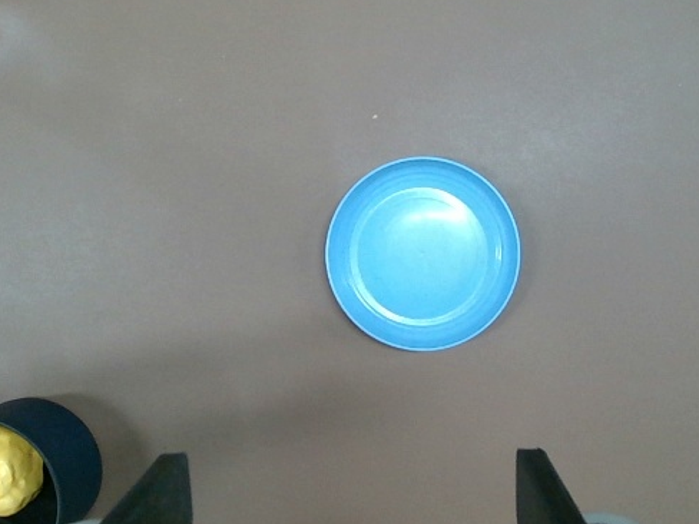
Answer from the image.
**Question:** So how far away from us is the spot at x=532, y=108 in this picture?
1: 24 centimeters
2: 85 centimeters
3: 37 centimeters
4: 56 centimeters
**Answer:** 4

**Question:** Looking at this photo, what's the depth of the spot at x=288, y=309?
1: 86 centimeters
2: 60 centimeters
**Answer:** 2

**Question:** How far does the spot at x=436, y=239 lie from the point of view of this shot?
1: 57 centimeters
2: 92 centimeters
**Answer:** 1

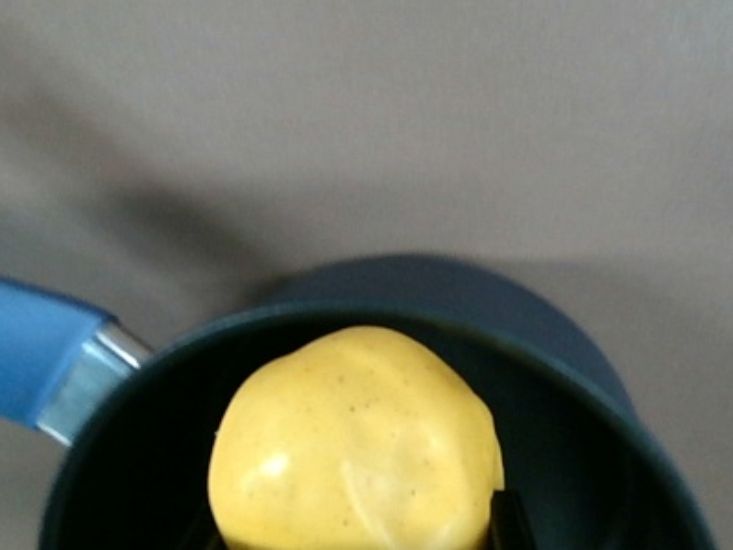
**Question:** So how far away from us is the spot at x=492, y=235 in this picture?
1: 14 centimeters
2: 23 centimeters
**Answer:** 2

**Question:** Looking at this photo, what's the depth of the spot at x=508, y=443?
1: 24 centimeters
2: 13 centimeters
**Answer:** 1

**Question:** How far does the spot at x=128, y=8 lie from the point of view of this shot?
1: 47 centimeters
2: 23 centimeters
**Answer:** 2

